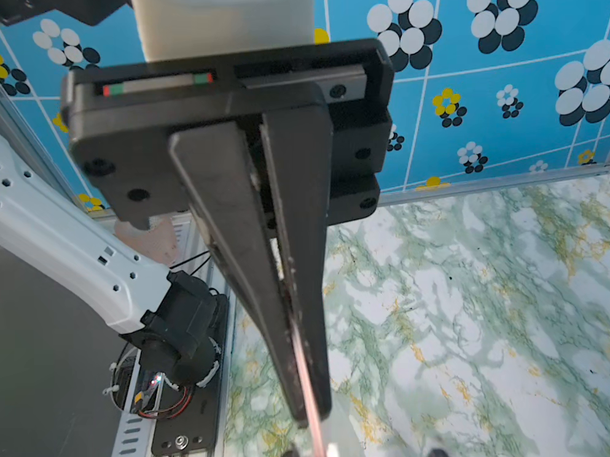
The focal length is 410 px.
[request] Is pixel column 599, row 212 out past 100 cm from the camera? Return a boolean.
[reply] False
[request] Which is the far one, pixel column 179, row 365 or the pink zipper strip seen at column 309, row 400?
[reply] Pixel column 179, row 365
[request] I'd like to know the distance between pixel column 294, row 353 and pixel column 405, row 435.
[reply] 41.3 cm
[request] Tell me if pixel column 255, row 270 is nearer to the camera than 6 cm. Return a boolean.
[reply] False
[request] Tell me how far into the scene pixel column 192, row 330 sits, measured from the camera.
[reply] 46.5 cm
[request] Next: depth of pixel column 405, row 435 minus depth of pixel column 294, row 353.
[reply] 34.6 cm
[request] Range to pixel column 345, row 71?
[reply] 13.8 cm
